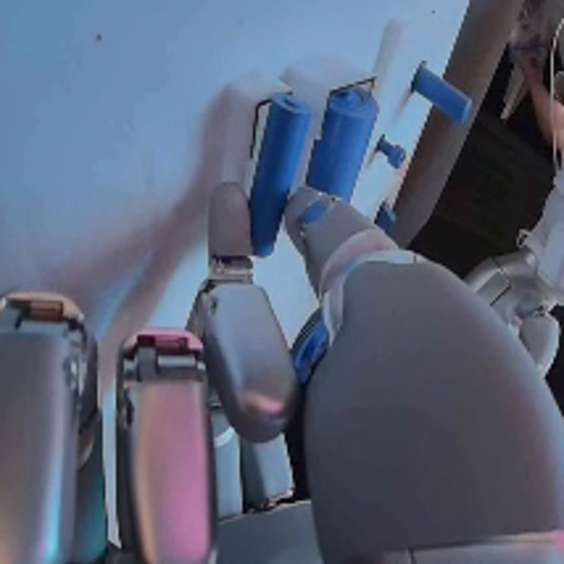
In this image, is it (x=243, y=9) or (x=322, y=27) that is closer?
(x=243, y=9)

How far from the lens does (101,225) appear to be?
100 millimetres

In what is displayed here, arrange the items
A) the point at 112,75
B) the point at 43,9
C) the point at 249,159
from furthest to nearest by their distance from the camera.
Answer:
the point at 249,159, the point at 112,75, the point at 43,9

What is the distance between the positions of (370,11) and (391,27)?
0.093 ft

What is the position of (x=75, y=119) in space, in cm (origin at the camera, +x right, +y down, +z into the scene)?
(-5.2, -3.3, 7.7)

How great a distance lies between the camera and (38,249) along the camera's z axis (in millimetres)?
85

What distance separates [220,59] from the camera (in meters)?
0.104

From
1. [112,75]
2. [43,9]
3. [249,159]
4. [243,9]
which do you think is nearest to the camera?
[43,9]

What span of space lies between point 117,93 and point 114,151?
14 mm

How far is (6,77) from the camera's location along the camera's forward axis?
0.191 ft

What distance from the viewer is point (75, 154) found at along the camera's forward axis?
0.082 m

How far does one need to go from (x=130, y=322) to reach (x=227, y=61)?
0.283 ft

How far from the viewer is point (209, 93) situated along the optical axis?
10.9 centimetres

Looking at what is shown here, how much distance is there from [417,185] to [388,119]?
11.31 inches

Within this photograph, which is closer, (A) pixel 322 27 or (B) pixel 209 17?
(B) pixel 209 17

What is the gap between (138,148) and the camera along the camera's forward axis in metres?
0.098

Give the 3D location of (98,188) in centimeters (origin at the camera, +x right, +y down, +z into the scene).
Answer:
(-5.2, -2.2, 9.3)

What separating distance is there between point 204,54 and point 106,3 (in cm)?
3.5

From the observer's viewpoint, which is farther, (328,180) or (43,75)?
(328,180)

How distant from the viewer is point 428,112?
31.4 centimetres

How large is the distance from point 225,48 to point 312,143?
0.053 metres

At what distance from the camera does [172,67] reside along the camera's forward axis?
9.2 centimetres

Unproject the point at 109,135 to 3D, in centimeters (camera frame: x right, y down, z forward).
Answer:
(-4.7, -3.2, 8.8)
